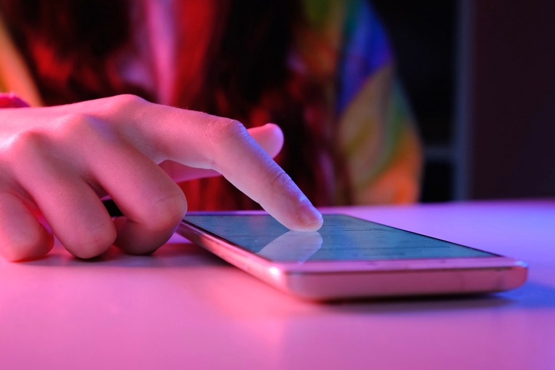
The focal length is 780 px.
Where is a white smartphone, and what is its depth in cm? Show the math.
Location: (349, 257)
Edges: (177, 232), (524, 279)
Size in the image = sqrt((524 - 177)^2 + (279 - 232)^2) = 350 px
True size ≈ 11.0 cm
Depth = focal length * true size / size in the image = 780 * 11.0 / 350 = 24.5 cm
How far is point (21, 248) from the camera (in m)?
0.30
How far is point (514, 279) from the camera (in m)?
0.24
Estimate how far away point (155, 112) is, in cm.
32.8
